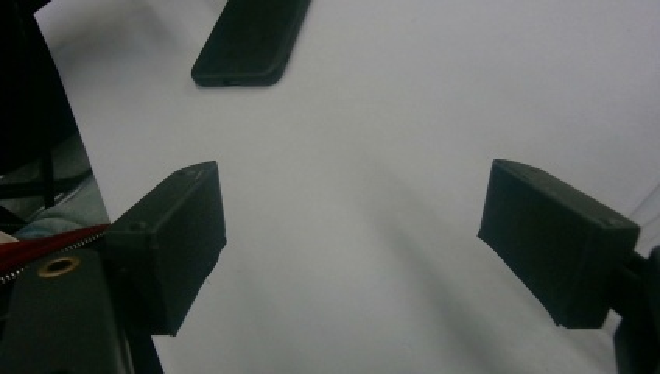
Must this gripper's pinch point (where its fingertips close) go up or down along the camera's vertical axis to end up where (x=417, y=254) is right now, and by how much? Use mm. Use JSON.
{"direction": "down", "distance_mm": 25}

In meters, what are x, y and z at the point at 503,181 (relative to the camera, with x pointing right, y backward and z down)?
(0.049, -0.095, -0.001)

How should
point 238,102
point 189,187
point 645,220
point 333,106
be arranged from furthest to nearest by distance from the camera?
point 238,102 > point 333,106 > point 645,220 > point 189,187

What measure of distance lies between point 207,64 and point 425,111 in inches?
6.68

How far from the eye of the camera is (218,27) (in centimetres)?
27.9

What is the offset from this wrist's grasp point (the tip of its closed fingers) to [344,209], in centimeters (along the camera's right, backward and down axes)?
(-0.1, -6.9, 0.6)

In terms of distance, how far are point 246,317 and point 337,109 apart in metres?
0.131

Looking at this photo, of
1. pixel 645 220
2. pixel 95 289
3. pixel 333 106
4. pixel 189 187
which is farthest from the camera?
pixel 333 106

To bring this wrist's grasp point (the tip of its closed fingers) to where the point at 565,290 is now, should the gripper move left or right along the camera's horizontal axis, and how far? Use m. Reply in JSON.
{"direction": "right", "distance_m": 0.044}

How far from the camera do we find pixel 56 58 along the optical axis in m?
0.360

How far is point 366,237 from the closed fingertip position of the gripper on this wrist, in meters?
0.062

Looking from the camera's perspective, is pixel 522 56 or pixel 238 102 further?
pixel 238 102

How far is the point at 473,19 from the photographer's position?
22.0 centimetres

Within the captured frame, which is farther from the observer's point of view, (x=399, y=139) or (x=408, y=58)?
(x=408, y=58)

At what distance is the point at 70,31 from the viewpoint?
15.04 inches

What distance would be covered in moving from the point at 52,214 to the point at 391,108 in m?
0.319

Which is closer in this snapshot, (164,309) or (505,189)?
(164,309)

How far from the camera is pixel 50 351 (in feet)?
0.159

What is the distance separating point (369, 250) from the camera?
0.167 meters

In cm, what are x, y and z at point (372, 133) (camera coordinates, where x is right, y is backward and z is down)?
(2.5, -19.9, -3.1)

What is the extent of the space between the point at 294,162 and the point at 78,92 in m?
0.251

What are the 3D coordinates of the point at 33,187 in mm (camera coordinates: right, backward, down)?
(-1015, -1152, 4)

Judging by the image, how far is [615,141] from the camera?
0.520ft

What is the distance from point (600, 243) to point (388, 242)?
4.06 inches

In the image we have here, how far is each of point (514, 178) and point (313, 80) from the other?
0.170 m

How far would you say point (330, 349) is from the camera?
0.151 meters

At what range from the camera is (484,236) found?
0.344 feet
